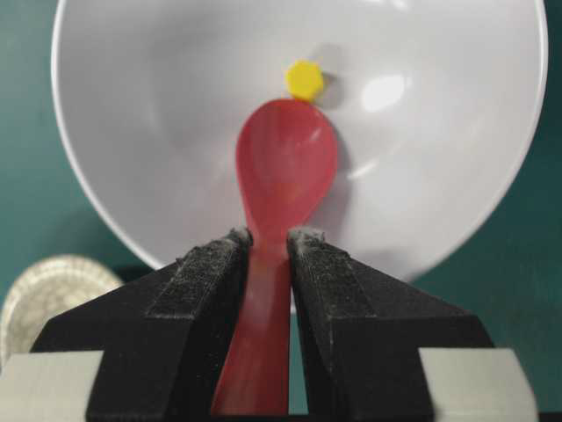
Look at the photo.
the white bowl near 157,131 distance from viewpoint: 0.212m.
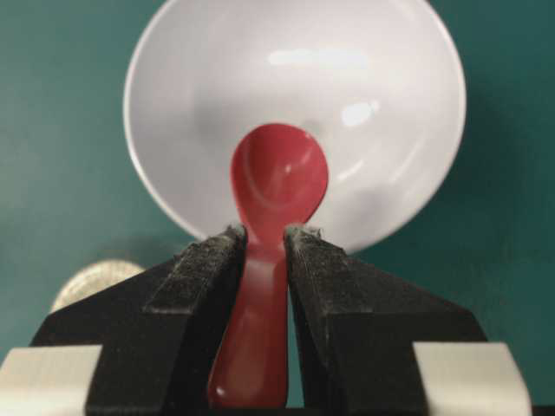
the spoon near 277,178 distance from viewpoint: 0.176m.
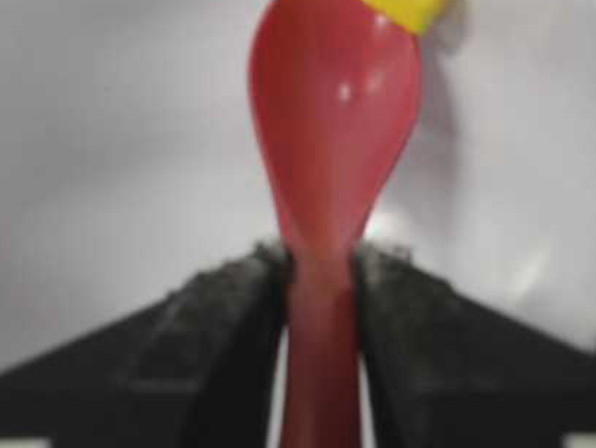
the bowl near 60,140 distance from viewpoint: 0.221m.
